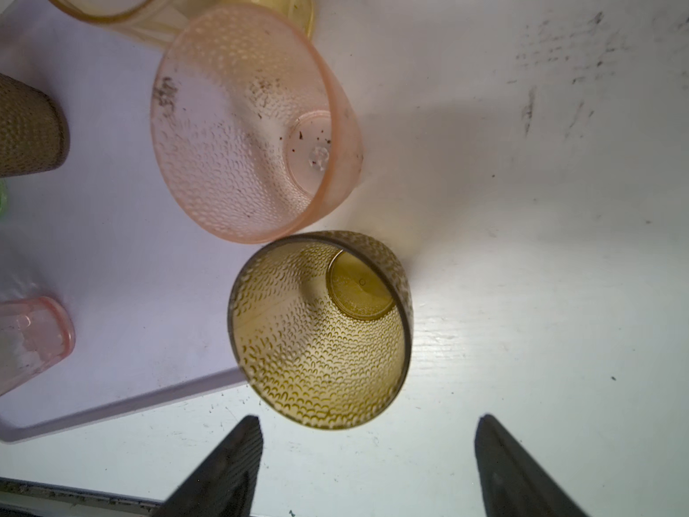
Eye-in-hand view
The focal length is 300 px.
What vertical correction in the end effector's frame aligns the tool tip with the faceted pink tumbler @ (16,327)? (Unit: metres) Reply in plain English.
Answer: The up/down offset of the faceted pink tumbler @ (16,327) from the tool axis, in the gripper frame, is 0.051 m down.
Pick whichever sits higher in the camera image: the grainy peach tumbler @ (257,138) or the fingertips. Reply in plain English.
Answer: In the camera image, the grainy peach tumbler @ (257,138) appears higher than the fingertips.
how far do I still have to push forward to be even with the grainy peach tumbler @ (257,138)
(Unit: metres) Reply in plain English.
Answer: Along where the gripper points, the separation between its tips and the grainy peach tumbler @ (257,138) is 0.103 m.
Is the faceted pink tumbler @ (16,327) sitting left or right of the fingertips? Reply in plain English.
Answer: Aligning the TCP with the faceted pink tumbler @ (16,327) requires a shift to the left.
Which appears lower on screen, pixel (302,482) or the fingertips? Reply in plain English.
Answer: Pixel (302,482) is lower in the image.
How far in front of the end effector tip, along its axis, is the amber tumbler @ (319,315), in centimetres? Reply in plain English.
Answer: The forward offset of the amber tumbler @ (319,315) from the gripper's fingertips along the approach axis is 7.7 cm.
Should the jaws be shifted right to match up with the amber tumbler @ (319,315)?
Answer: no
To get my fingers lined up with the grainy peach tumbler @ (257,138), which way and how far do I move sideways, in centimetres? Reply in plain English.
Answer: Measured left/right from the fingertips, the grainy peach tumbler @ (257,138) sits 5.6 cm left.
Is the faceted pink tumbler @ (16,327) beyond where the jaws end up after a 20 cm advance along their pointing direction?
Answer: no
